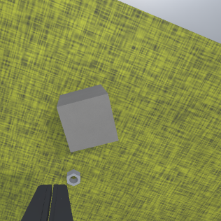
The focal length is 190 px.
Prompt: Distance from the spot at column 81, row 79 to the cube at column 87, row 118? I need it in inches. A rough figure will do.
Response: 2

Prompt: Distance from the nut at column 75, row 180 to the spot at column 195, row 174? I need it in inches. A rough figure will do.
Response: 6

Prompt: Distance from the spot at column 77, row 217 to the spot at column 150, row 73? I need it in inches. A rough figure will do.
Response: 8

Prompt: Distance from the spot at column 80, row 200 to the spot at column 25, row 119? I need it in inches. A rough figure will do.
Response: 5

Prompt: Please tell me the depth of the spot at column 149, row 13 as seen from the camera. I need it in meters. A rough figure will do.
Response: 0.19

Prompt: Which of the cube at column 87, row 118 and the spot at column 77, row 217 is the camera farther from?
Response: spot at column 77, row 217

